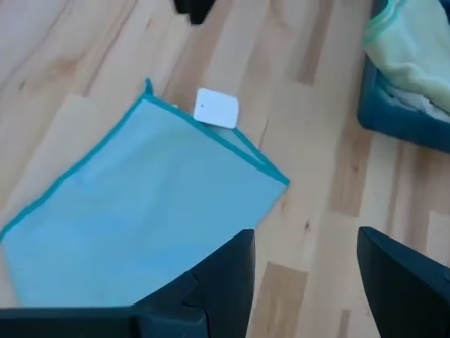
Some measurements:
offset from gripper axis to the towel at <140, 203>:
0.150 meters to the left / 0.078 meters down
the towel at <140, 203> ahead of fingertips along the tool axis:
0.216 meters
